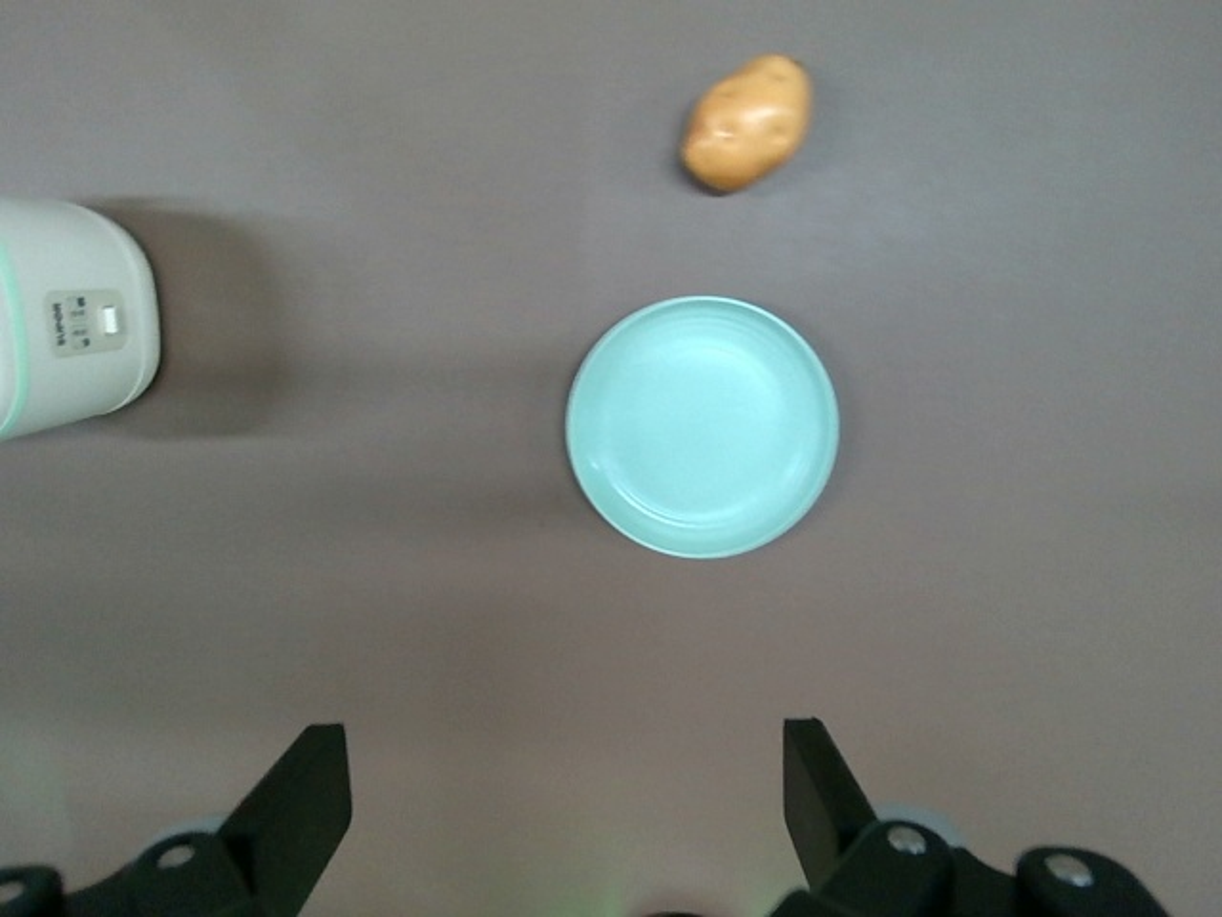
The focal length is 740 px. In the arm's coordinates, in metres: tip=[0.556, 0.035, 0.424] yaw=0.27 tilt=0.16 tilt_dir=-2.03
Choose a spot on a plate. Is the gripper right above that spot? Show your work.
Plate: pixel (701, 426)
Spot straight below the gripper: (665, 396)
Error right in the picture ≈ 0.028 m
Error up in the picture ≈ -0.023 m
Picture right, in the arm's axes = (cos(yaw), sin(yaw)) = (cos(0.27), sin(0.27)) = (0.964, 0.267)
Picture up, in the arm's axes = (-sin(yaw), cos(yaw)) = (-0.267, 0.964)
Move = error right × picture right + error up × picture up = 0.028 × (0.964, 0.267) + (-0.023) × (-0.267, 0.964) = (0.033, -0.015) m
Target = tip + move = (0.556, 0.035) + (0.033, -0.015) = (0.589, 0.020) m
Length of the move = √(0.033² + (-0.015)²) = 0.036 m
Lined up (within 0.02 m)? 0.036 ≥ 0.02, so no
